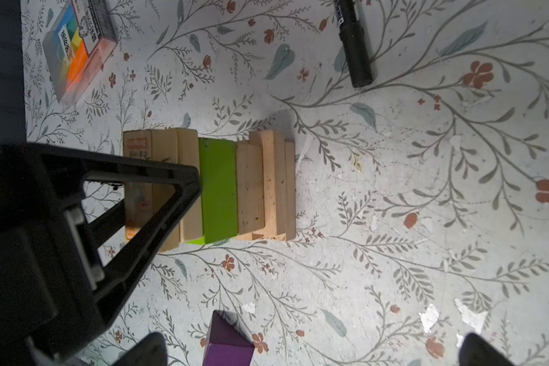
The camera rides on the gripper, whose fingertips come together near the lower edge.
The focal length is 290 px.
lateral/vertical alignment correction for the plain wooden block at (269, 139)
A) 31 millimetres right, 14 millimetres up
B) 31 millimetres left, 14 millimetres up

B

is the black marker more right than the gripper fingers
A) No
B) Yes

B

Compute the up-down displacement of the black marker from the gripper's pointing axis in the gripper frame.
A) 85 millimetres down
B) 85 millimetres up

B

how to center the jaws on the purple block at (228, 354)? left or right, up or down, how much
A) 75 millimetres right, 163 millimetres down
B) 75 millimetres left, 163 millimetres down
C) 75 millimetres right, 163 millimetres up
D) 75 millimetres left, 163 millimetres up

B

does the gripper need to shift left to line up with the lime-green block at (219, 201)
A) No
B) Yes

B

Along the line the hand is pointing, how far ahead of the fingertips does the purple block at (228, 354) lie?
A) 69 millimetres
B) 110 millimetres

B

